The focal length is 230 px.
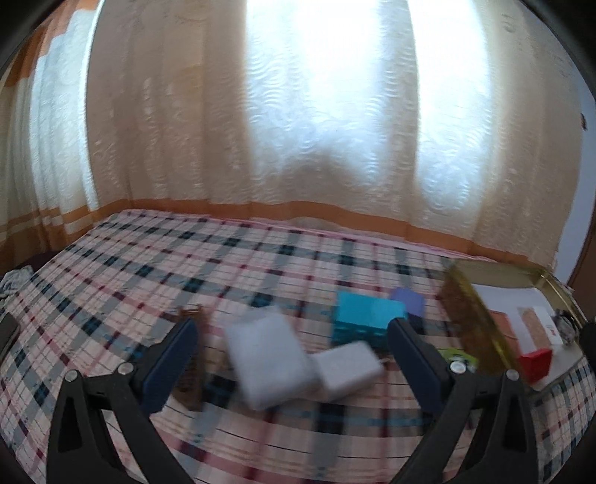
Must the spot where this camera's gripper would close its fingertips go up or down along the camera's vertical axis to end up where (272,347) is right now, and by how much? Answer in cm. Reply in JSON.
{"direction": "down", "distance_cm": 3.2}

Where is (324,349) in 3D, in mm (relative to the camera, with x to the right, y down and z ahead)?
(28, 82, 183)

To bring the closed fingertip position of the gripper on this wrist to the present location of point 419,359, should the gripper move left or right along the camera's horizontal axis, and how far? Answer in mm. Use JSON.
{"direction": "right", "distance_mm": 49}

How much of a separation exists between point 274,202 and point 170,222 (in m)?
0.202

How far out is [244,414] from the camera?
0.128 metres

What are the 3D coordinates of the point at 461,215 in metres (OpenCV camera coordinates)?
(0.291, -0.067, 0.307)

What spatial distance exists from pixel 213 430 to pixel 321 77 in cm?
44.1

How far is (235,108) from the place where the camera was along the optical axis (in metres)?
0.285

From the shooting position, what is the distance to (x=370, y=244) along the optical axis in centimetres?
34.3

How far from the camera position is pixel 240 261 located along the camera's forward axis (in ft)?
0.948

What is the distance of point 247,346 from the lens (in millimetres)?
155

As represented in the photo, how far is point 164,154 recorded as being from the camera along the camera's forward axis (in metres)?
0.357

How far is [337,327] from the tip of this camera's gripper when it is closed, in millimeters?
63

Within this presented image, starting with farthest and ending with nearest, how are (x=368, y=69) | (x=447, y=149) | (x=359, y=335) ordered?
(x=447, y=149)
(x=368, y=69)
(x=359, y=335)

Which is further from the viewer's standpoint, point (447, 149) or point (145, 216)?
point (145, 216)

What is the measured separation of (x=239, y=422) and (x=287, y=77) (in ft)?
1.316

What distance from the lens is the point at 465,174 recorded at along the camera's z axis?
266 millimetres

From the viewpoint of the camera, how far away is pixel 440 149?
0.264 meters

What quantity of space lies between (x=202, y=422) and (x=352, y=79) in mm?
429

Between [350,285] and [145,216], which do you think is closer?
[350,285]

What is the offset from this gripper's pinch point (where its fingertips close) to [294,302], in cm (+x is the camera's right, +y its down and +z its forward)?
(0.3, 1.5, 10.1)

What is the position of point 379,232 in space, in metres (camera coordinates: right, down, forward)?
(0.150, -0.039, 0.367)

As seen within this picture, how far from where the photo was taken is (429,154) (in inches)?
10.93

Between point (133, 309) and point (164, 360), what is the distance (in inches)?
7.05

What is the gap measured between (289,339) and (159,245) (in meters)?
0.263

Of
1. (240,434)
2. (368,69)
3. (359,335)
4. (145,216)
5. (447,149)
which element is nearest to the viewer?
(240,434)

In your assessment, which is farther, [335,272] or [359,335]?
[335,272]
